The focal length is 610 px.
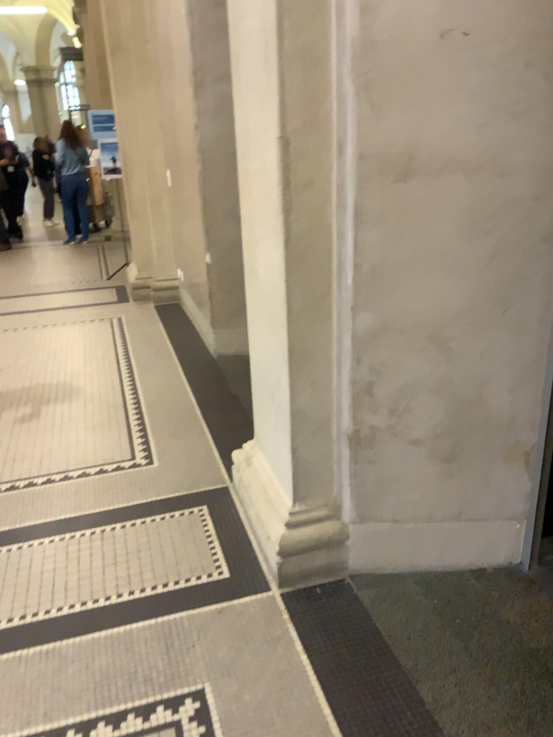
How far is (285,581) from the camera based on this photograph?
2148 mm

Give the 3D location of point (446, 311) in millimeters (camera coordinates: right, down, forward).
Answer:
(520, -171, 1893)

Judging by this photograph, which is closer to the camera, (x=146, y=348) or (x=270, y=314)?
(x=270, y=314)

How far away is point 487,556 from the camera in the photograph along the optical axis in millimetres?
2223

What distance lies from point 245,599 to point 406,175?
1.48 m

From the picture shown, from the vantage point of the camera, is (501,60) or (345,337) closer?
(501,60)

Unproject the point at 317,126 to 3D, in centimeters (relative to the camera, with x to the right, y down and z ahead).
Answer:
(11, -69, 176)

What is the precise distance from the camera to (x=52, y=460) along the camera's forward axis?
3111 millimetres

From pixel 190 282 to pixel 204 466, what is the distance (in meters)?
2.22

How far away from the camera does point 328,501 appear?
219 cm

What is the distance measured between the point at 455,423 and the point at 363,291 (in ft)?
1.81

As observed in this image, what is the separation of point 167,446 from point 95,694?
1543mm

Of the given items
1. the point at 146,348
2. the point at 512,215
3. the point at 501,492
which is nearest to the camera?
the point at 512,215

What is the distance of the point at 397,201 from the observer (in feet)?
5.82

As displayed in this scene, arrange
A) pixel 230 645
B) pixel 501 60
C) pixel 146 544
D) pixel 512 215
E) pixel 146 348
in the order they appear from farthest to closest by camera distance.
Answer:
pixel 146 348
pixel 146 544
pixel 230 645
pixel 512 215
pixel 501 60

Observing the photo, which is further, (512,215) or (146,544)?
(146,544)

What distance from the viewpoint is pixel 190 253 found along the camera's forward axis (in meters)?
4.75

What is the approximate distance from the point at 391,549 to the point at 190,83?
3.16 metres

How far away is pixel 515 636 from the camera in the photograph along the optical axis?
1.92 m

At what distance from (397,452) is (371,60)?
1195mm

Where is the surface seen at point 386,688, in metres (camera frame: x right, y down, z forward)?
(0.31, 0.92, 1.75)

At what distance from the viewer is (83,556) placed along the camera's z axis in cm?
238

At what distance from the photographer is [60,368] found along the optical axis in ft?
14.4
